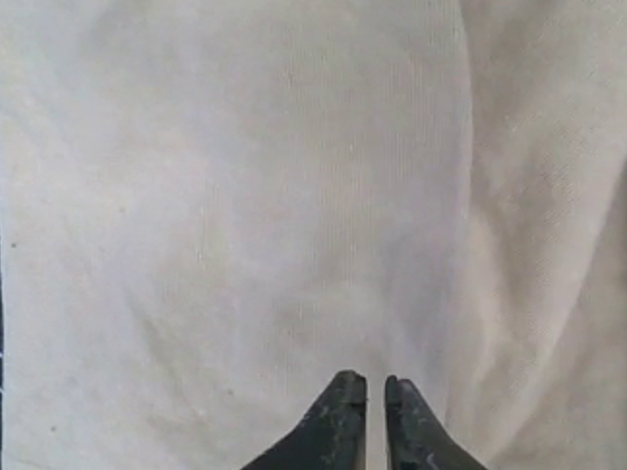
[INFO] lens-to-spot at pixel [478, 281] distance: 6.8 inches
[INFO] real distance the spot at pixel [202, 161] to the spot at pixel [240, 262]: 1.1 inches
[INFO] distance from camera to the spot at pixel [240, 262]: 7.8 inches
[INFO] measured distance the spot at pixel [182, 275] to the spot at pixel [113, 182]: 1.2 inches
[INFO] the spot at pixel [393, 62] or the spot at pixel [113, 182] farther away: The spot at pixel [113, 182]
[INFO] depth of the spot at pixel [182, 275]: 8.1 inches
